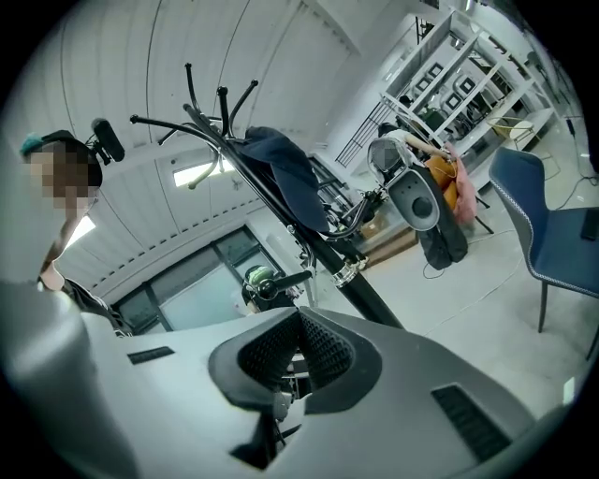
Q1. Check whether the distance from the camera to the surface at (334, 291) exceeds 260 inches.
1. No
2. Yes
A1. 1.

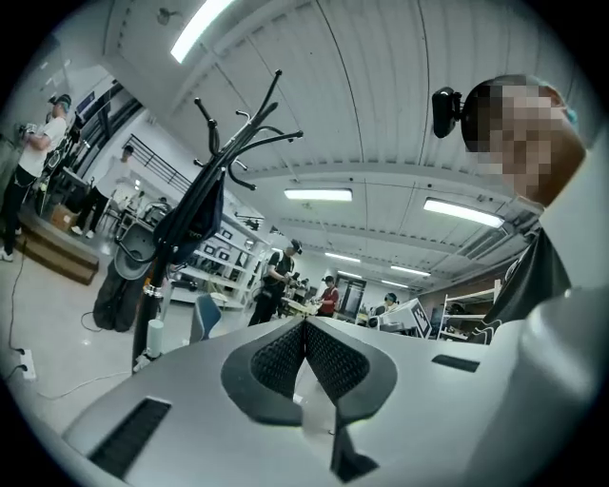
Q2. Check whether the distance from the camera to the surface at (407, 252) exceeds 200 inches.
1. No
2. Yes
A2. 1.

